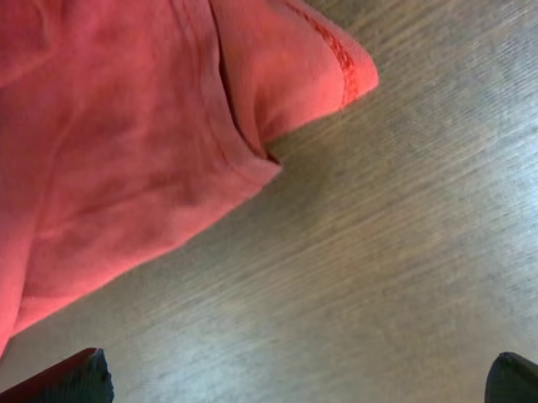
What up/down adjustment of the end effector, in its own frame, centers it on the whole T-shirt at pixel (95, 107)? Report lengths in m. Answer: It's 0.05 m up.
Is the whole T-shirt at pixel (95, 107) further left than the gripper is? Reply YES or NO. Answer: YES
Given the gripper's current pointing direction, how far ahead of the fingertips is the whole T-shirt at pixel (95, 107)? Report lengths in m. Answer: I'd say 0.06 m.
